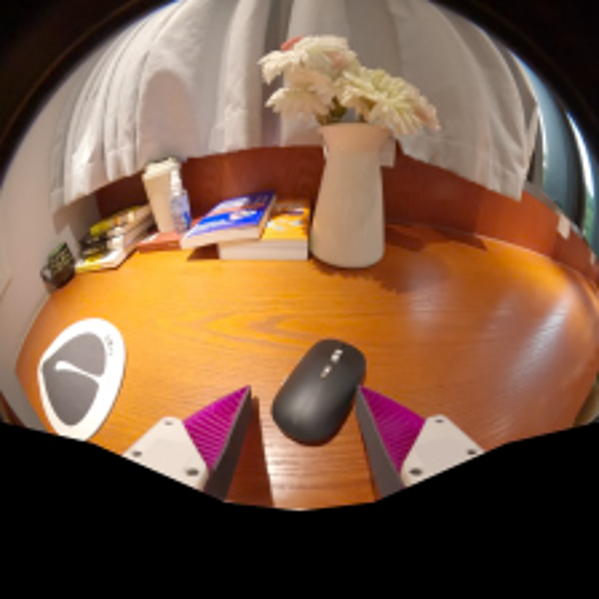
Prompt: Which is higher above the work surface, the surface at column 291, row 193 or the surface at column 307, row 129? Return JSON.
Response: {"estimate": "surface at column 307, row 129"}

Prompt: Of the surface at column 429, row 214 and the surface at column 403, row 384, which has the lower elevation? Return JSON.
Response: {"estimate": "surface at column 403, row 384"}

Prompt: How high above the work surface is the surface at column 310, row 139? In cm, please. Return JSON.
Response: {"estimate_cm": 19.1}

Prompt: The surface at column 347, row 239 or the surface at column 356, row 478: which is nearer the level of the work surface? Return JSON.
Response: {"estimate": "surface at column 356, row 478"}

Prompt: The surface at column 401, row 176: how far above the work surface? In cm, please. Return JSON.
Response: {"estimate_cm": 11.9}

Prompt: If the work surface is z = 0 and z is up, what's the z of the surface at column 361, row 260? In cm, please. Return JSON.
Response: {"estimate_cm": 1.6}

